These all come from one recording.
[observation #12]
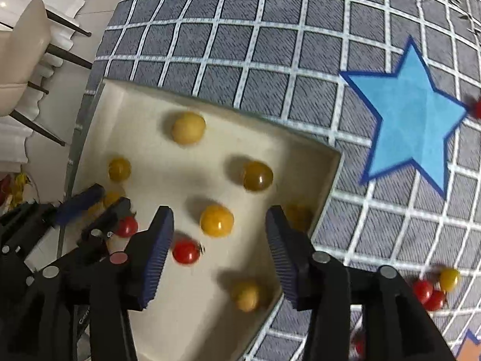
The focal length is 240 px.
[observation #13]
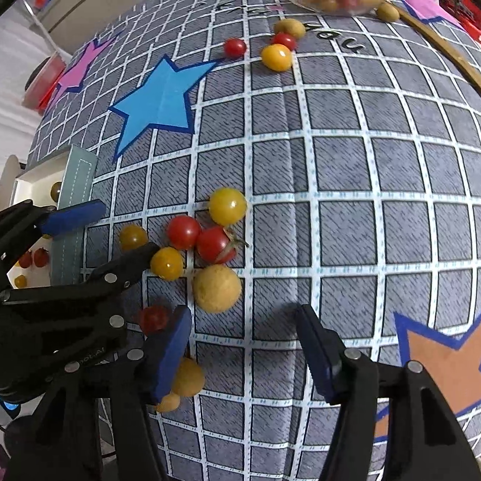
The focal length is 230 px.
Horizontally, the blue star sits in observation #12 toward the right.
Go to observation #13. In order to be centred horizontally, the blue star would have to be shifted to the right.
